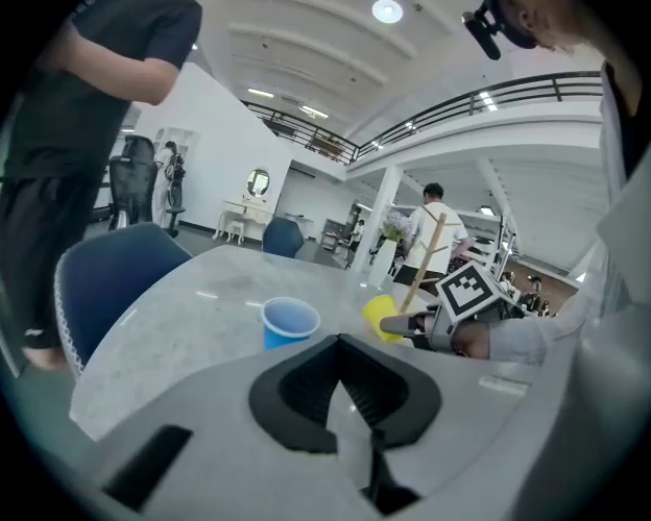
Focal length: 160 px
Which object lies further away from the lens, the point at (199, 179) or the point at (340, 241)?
The point at (340, 241)
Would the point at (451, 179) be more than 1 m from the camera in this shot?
Yes
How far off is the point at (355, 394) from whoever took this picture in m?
0.08 m
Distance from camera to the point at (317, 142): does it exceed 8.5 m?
No
